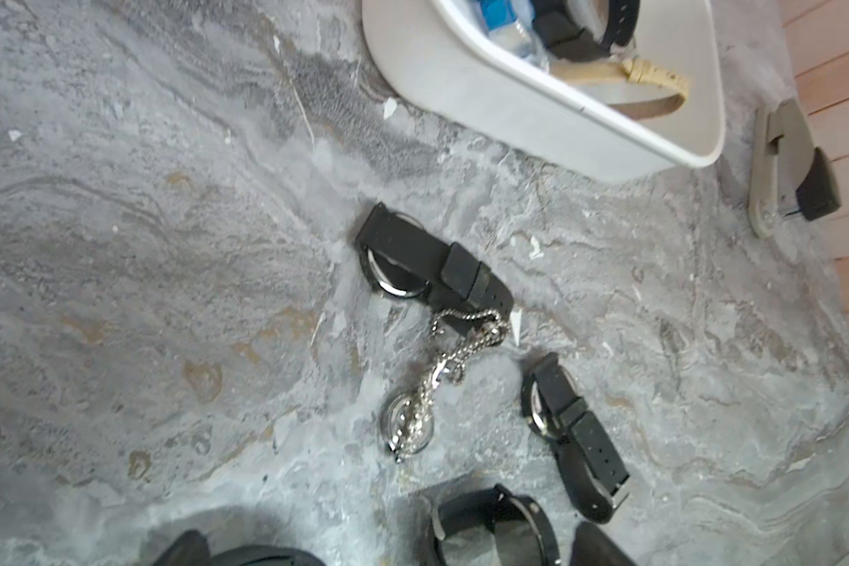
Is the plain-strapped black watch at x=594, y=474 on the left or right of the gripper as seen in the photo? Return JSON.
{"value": "right"}
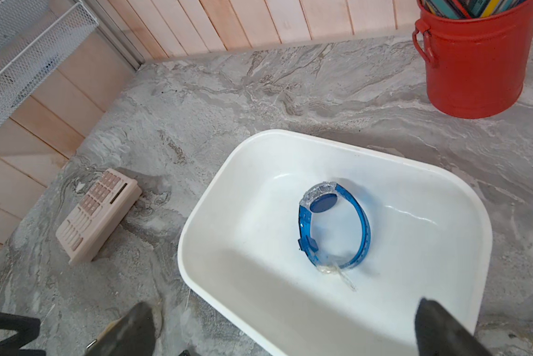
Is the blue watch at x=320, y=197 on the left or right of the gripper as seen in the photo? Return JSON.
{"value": "right"}
